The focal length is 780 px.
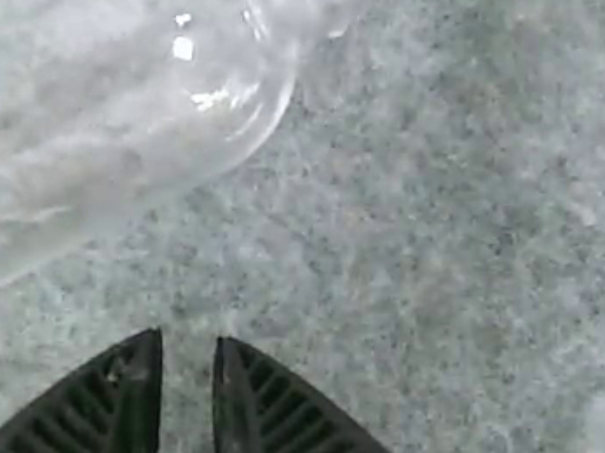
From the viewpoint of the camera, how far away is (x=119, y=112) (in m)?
0.14

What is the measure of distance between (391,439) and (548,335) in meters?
0.04

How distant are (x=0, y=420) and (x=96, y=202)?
39 millimetres

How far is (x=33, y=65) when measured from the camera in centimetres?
13.2

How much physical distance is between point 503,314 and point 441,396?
0.064 feet

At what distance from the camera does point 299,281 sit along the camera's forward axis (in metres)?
0.14

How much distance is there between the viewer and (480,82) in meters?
0.15

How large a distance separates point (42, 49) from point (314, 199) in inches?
2.14

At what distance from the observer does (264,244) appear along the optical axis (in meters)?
0.14

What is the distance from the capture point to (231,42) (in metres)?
0.14

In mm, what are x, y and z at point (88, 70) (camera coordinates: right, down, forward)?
(-37, -27, 134)

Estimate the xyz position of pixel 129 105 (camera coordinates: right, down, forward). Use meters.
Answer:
(-0.030, -0.021, 0.136)

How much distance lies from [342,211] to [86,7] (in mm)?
58

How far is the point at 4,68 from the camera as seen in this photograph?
131 millimetres

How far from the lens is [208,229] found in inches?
5.42

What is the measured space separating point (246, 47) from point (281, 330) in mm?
51

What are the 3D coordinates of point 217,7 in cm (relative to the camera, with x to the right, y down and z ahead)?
(-1.5, -3.9, 14.1)

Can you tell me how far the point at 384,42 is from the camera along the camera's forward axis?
148 mm
